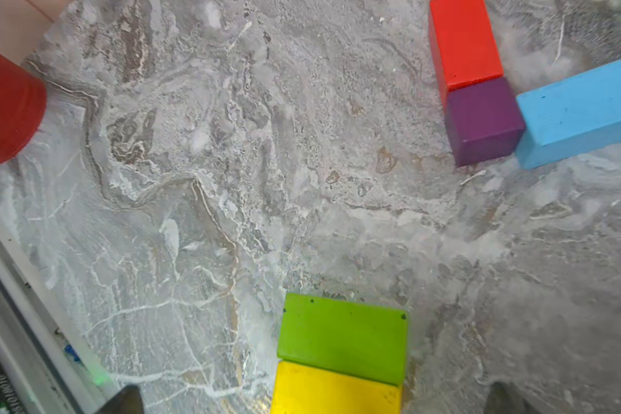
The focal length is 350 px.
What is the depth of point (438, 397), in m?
0.169
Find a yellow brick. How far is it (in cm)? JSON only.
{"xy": [338, 411], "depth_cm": 15.4}
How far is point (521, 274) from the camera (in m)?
0.174
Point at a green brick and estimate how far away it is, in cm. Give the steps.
Location: (335, 335)
Edges: (280, 329), (406, 348)
Apparent size = sqrt((406 - 280)**2 + (348 - 329)**2) = 127 px
True size ~ 6.0 cm
Distance from the camera = focal length * true size / apparent size = 350 * 6.0 / 127 = 16.5 cm
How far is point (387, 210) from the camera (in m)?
0.203
